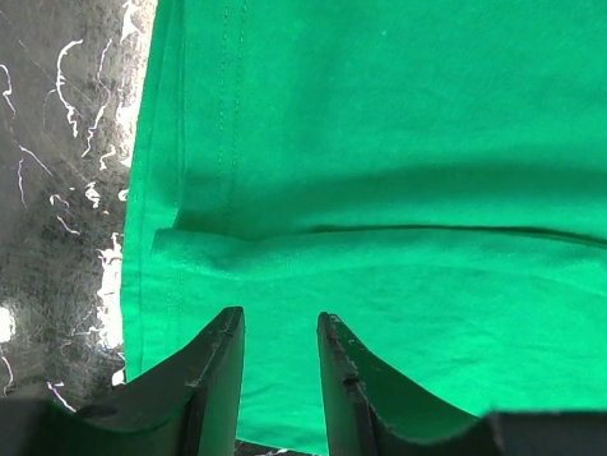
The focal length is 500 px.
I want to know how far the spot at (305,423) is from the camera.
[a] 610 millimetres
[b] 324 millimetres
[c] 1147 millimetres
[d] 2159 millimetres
b
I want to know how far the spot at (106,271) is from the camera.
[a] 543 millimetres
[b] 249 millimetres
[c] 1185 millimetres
b
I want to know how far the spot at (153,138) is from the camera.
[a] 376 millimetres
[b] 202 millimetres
b
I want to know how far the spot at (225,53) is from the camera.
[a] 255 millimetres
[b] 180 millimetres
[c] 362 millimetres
b
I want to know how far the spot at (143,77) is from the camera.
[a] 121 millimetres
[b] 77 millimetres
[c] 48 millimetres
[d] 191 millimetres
d
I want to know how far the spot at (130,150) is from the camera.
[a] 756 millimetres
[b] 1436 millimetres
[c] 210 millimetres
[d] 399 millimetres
c
